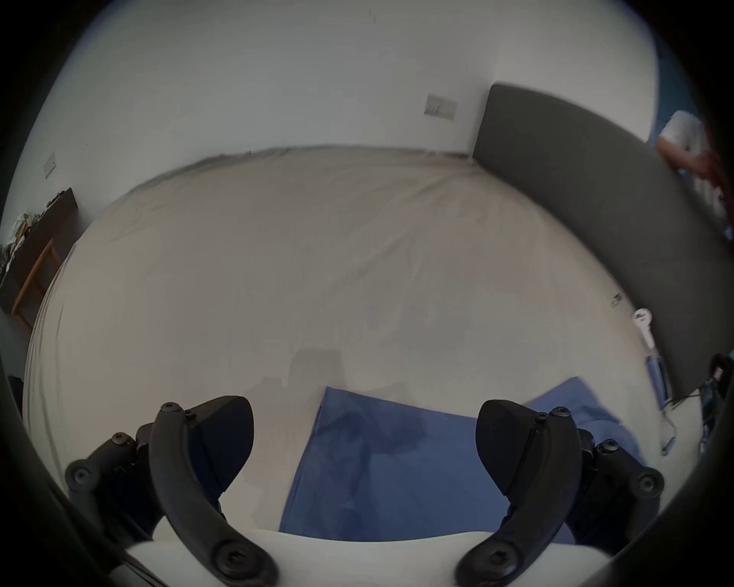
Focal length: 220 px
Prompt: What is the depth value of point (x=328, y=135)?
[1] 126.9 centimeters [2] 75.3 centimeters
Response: [2] 75.3 centimeters

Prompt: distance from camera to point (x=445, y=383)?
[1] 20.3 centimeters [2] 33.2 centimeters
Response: [1] 20.3 centimeters

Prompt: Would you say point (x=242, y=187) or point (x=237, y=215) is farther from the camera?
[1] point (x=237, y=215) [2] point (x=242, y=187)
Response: [2] point (x=242, y=187)

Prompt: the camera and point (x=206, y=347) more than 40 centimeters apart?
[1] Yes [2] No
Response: [2] No

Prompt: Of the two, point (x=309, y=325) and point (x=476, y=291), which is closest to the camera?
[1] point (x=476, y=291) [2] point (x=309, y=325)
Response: [2] point (x=309, y=325)

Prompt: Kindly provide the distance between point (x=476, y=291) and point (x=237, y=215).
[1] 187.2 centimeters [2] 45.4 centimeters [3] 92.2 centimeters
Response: [2] 45.4 centimeters

